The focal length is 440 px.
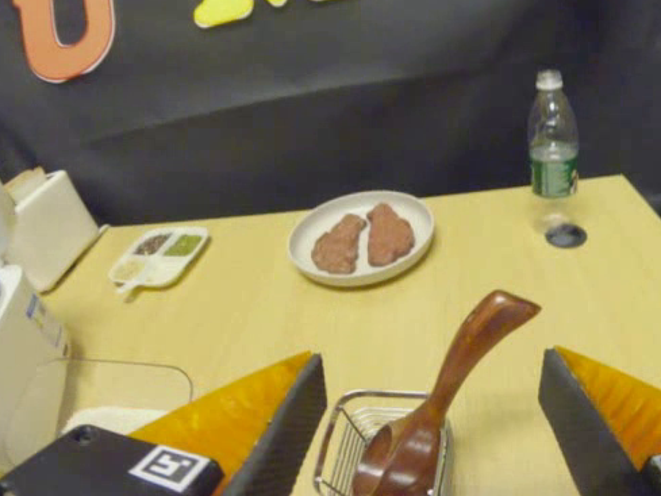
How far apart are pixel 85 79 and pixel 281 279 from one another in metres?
0.66

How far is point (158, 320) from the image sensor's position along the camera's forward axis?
569mm

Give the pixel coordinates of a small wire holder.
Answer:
[345,453]

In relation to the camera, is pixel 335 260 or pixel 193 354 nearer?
pixel 193 354

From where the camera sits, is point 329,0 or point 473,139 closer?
point 329,0

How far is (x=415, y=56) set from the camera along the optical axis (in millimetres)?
645

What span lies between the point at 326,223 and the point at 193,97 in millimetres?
382

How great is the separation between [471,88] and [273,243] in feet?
1.43

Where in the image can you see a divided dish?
(160, 257)

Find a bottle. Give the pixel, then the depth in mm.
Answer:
[553,135], 443 mm

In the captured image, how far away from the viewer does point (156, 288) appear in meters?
0.64

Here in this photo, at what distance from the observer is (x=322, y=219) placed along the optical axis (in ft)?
2.17

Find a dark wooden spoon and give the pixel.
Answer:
[446,379]

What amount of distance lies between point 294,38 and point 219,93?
7.03 inches

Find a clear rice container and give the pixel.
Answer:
(102, 392)

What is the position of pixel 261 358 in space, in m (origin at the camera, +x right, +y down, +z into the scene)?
(-0.081, 0.141, 0.471)

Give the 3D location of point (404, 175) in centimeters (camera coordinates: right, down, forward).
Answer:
(13.4, -15.0, 77.1)

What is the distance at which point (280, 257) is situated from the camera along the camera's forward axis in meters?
0.64

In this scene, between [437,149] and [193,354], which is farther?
[437,149]

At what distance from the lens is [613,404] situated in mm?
95

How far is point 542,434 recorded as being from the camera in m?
0.30

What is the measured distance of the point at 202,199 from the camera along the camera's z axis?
2.804ft
